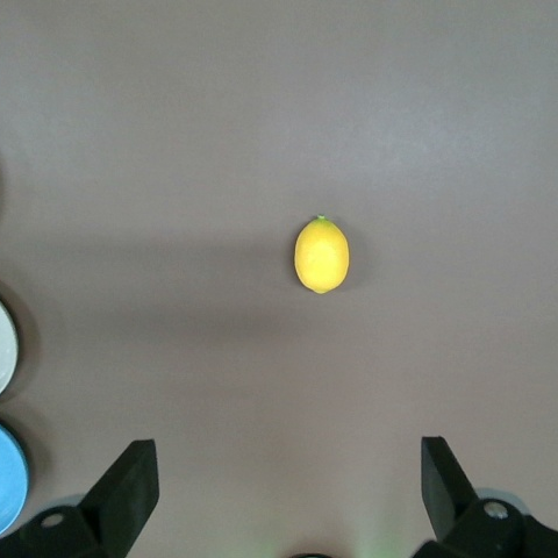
[request] Does the lemon at [321, 250] appear on the left or right relative to the tool tip?
[reply] right
